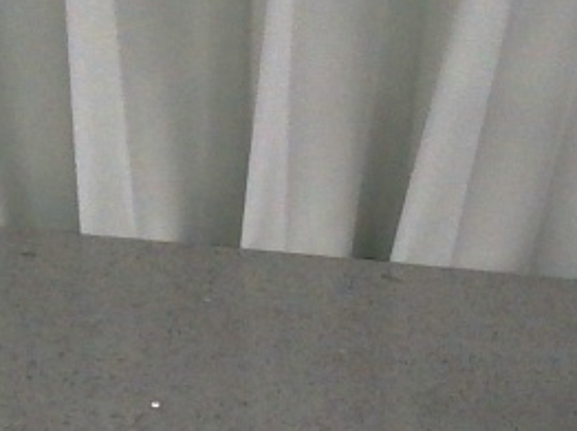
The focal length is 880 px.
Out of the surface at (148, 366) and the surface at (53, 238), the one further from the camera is the surface at (53, 238).
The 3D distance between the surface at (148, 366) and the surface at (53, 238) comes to 200 mm.
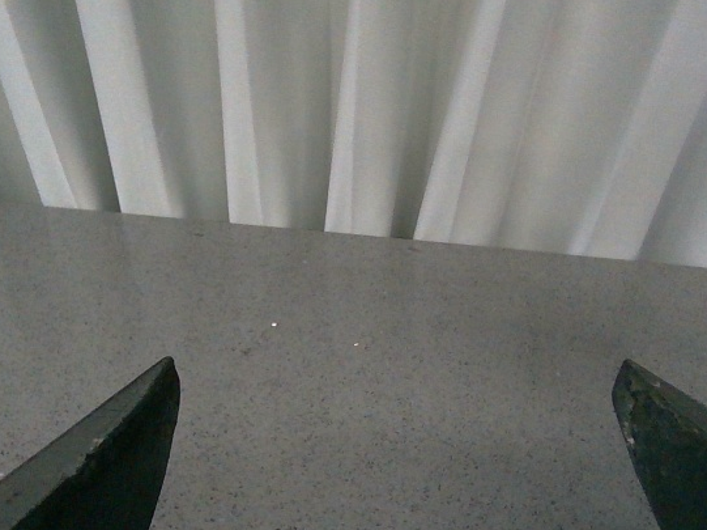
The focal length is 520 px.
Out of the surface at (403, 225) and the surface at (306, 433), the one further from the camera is the surface at (403, 225).
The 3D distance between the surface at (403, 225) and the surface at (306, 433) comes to 362 mm.
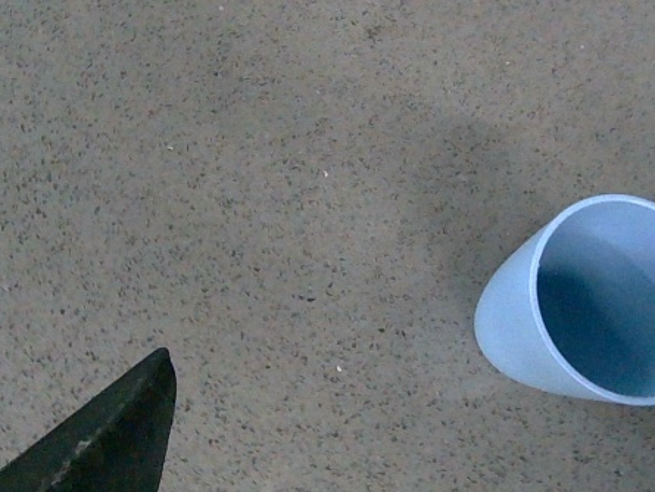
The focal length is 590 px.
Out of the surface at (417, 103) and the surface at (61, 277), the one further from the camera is the surface at (417, 103).
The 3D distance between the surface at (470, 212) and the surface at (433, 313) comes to 61 mm.
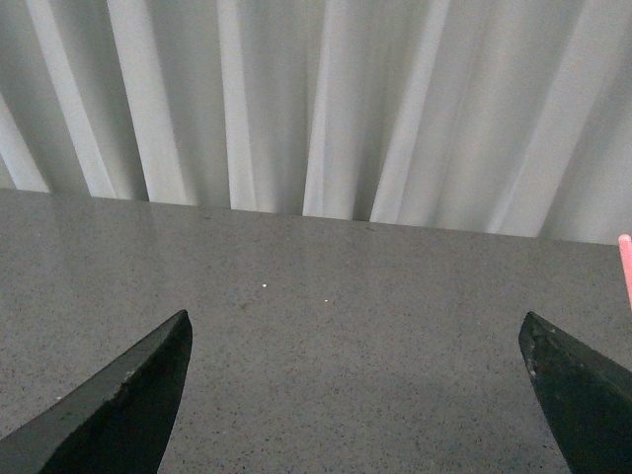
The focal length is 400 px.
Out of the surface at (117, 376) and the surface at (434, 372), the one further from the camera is the surface at (434, 372).
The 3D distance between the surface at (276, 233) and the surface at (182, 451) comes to 376 mm.
